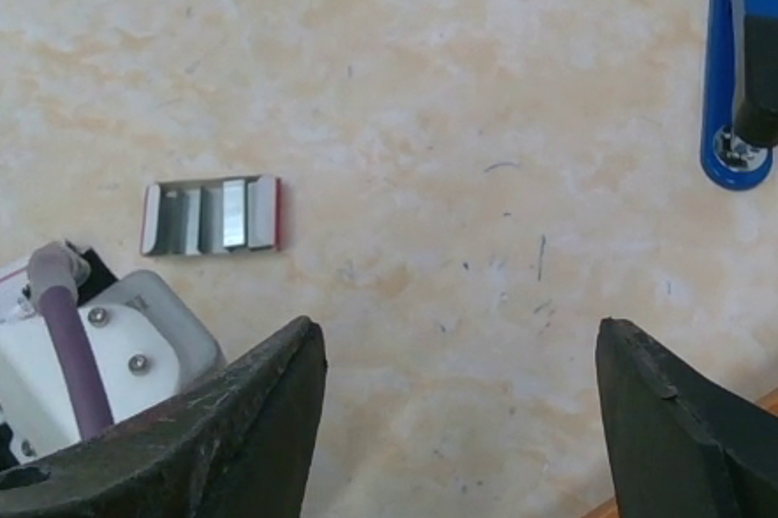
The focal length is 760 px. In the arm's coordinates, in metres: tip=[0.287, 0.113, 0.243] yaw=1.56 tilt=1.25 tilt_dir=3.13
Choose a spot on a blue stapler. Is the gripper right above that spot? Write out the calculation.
Blue stapler: pixel (754, 69)
Where the gripper would land: (471, 453)
Gap right in the image ~ 0.134 m
Gap up in the image ~ 0.168 m
Image right, in the arm's axes = (cos(yaw), sin(yaw)) = (cos(1.56), sin(1.56)) = (0.011, 1.000)
Image up, in the arm's axes = (-sin(yaw), cos(yaw)) = (-1.000, 0.011)
Move = gap right * image right + gap up * image up = 0.134 * (0.011, 1.000) + 0.168 * (-1.000, 0.011) = (-0.167, 0.136) m
Goal = tip + move = (0.287, 0.113) + (-0.167, 0.136) = (0.120, 0.249) m
Length of the move = sqrt((-0.167)**2 + 0.136**2) = 0.215 m
Lined up (within 0.02 m)? 0.215 >= 0.02, so no
